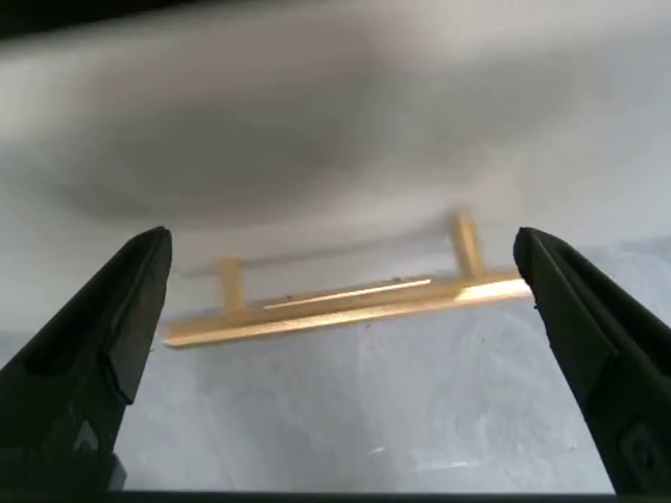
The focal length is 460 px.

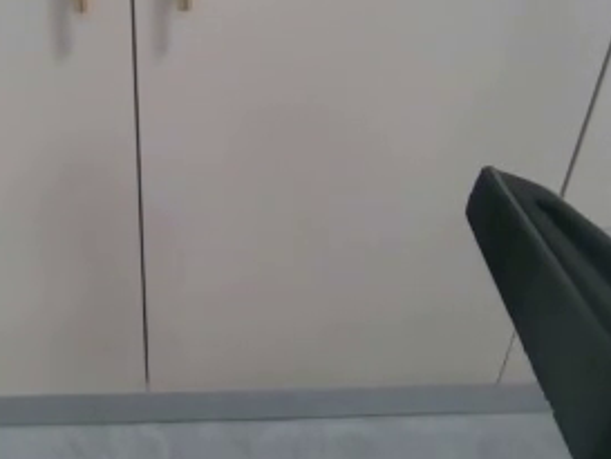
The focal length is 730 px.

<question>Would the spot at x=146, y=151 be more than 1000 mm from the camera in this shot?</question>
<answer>No.</answer>
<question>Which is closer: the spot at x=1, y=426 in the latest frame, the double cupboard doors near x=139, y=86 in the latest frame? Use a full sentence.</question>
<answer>It's the double cupboard doors near x=139, y=86 in the latest frame.</answer>
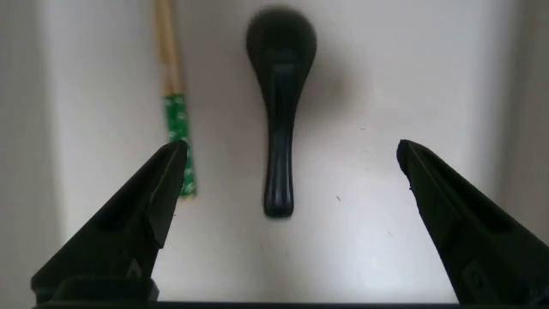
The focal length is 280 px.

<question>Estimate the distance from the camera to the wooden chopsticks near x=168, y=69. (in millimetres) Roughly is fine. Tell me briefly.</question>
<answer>The camera is 190 mm from the wooden chopsticks near x=168, y=69.</answer>
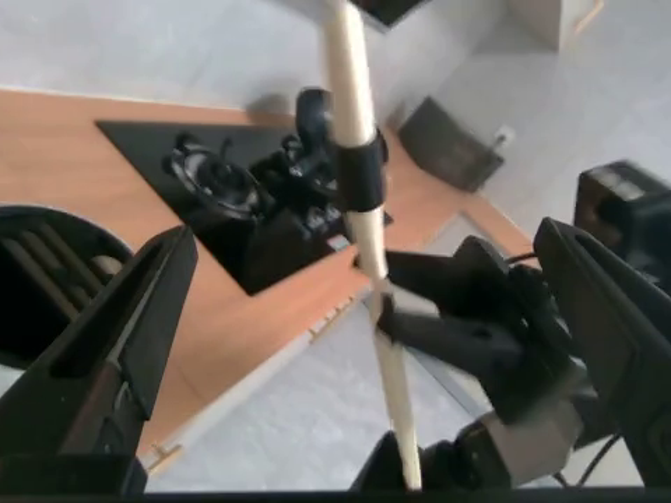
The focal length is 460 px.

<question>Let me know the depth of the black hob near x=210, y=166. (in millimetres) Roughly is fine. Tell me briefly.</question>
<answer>Maybe 788 mm.</answer>
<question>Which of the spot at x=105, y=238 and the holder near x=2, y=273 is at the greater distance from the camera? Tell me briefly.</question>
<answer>The spot at x=105, y=238, by depth.</answer>
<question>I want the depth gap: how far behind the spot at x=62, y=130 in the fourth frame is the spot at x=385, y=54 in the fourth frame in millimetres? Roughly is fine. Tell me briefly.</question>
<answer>About 645 mm.</answer>
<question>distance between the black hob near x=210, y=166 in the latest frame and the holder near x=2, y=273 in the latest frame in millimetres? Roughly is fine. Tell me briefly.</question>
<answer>Around 565 mm.</answer>
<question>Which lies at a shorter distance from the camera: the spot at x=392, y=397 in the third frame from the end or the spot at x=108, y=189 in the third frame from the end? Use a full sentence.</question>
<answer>The spot at x=108, y=189 in the third frame from the end is closer.</answer>
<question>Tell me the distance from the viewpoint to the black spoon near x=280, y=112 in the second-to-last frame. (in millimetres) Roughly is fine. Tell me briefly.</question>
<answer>Around 180 mm.</answer>
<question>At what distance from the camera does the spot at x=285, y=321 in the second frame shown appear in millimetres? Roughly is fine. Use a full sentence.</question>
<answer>The camera is 763 mm from the spot at x=285, y=321 in the second frame shown.</answer>
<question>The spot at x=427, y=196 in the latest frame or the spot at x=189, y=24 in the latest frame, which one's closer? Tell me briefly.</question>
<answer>The spot at x=189, y=24 in the latest frame, I think.</answer>
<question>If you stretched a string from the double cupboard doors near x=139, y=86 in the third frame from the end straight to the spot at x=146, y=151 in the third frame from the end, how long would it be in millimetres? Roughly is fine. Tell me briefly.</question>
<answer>About 61 mm, straight-line.</answer>
